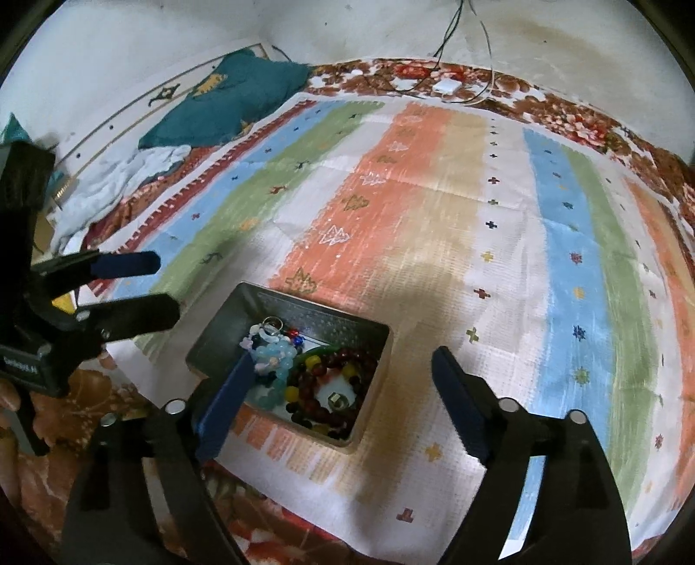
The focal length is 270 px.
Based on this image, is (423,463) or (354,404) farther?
(354,404)

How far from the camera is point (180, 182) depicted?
1.645ft

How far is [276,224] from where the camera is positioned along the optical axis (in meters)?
0.363

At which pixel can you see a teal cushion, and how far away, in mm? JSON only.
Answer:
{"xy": [226, 100], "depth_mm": 606}

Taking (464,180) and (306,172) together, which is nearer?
(464,180)

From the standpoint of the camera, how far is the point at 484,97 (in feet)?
1.952

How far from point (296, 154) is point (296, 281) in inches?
12.56

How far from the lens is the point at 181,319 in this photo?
0.919 ft

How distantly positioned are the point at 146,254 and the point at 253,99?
28.79 inches

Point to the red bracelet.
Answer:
(330, 370)

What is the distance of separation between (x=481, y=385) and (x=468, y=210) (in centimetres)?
31.8

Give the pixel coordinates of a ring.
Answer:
(273, 324)

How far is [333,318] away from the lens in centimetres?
21.2

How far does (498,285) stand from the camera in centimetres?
26.4

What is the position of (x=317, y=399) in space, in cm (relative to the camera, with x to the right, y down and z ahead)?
(-2.5, 10.1, 22.0)

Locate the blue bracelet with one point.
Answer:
(278, 354)

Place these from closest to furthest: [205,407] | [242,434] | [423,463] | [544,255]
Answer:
[205,407] → [423,463] → [242,434] → [544,255]

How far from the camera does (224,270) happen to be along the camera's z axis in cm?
32.1

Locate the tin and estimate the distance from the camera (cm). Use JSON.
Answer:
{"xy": [304, 304], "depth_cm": 21.3}

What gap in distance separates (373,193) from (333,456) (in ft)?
1.121

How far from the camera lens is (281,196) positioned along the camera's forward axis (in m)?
0.403

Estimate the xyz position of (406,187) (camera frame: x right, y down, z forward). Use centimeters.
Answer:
(9.2, -14.8, 38.1)
